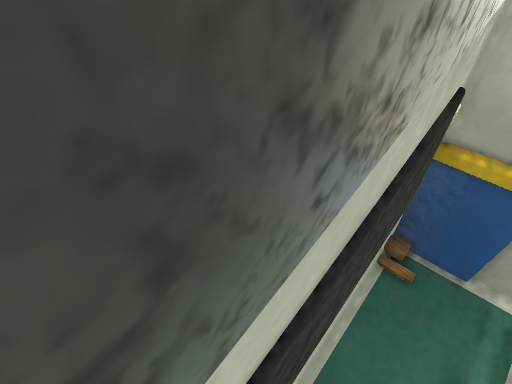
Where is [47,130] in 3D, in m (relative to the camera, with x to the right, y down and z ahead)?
(-0.044, -0.013, 0.068)

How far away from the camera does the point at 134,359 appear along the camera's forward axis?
143 millimetres

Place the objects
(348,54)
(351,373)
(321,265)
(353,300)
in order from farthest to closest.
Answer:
1. (353,300)
2. (351,373)
3. (321,265)
4. (348,54)

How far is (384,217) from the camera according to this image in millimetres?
723

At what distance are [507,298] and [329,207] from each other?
5.176 feet

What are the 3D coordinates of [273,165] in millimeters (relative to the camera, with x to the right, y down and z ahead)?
(9, -13, 161)

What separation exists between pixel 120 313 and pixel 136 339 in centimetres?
2.5

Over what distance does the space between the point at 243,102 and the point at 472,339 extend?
64.89 inches

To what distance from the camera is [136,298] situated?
12.3cm

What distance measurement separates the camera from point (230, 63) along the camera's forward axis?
103 millimetres

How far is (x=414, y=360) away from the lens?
4.279 feet

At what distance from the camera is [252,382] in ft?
1.551

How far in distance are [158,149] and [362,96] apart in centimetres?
16.7

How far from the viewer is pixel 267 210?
0.596 ft

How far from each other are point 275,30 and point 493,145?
3.870 feet

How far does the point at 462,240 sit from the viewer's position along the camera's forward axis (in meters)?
1.325

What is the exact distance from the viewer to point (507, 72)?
2.858 ft

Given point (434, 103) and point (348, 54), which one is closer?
point (348, 54)

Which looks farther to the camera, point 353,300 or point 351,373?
point 353,300

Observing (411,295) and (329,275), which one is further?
(411,295)

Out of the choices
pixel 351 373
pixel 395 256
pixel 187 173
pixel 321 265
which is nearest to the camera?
pixel 187 173

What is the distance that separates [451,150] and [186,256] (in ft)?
3.905

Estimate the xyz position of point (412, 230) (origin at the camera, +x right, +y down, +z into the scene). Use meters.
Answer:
(0.720, 0.177, 1.480)
